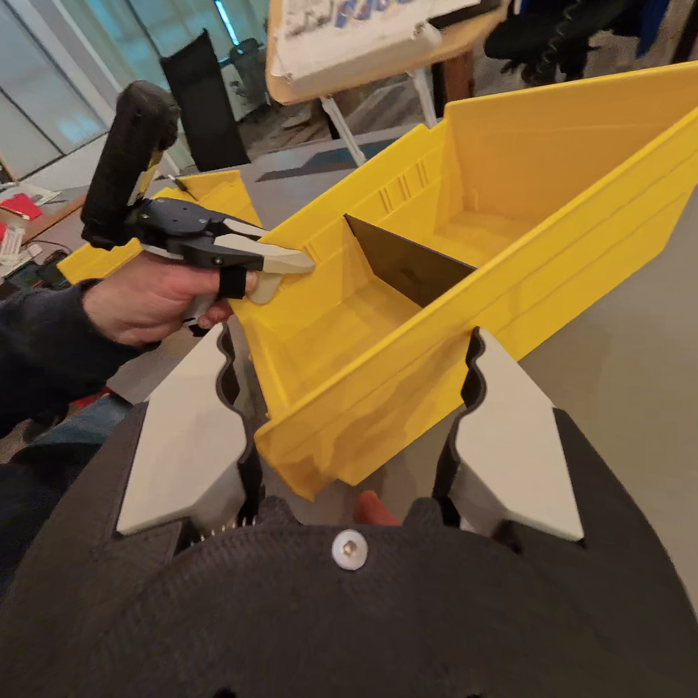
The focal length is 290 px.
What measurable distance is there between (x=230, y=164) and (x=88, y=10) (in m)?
4.71

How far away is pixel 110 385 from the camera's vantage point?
40.3 centimetres

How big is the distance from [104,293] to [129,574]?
0.842 feet

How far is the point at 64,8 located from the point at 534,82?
5.11 metres

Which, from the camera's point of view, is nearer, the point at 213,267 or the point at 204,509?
the point at 204,509

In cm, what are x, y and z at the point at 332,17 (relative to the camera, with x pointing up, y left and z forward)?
(41.0, 2.1, 36.3)

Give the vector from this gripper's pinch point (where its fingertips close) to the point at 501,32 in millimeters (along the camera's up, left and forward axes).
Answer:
(1489, -725, 1237)

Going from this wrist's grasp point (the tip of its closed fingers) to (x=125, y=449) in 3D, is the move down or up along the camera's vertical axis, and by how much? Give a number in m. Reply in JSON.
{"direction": "down", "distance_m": 0.039}

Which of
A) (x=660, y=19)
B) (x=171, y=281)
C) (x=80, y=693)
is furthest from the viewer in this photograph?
(x=660, y=19)

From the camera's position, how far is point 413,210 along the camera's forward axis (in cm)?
30.9

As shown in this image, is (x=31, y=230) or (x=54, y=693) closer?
(x=54, y=693)

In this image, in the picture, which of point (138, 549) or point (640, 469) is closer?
point (138, 549)

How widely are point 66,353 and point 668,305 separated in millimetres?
478

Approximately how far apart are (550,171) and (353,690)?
0.31 meters

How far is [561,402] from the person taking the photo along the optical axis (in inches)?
8.10

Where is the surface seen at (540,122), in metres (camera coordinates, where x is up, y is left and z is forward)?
(0.169, -0.142, 0.218)

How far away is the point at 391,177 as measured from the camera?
286 millimetres

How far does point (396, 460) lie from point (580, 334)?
176 mm

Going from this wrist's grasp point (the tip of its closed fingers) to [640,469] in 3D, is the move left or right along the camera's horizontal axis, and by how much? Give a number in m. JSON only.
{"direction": "right", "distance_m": 0.167}

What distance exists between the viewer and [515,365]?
101 millimetres

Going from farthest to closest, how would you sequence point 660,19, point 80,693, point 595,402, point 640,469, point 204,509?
point 660,19 → point 595,402 → point 640,469 → point 204,509 → point 80,693

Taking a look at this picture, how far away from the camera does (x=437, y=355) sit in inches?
5.71

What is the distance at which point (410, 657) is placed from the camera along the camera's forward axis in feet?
0.13

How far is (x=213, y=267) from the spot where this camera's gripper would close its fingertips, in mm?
162

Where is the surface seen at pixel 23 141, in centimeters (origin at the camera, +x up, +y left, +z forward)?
(247.8, 390.1, 350.5)

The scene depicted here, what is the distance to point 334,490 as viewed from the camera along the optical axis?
221mm

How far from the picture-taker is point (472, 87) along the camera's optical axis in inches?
90.17
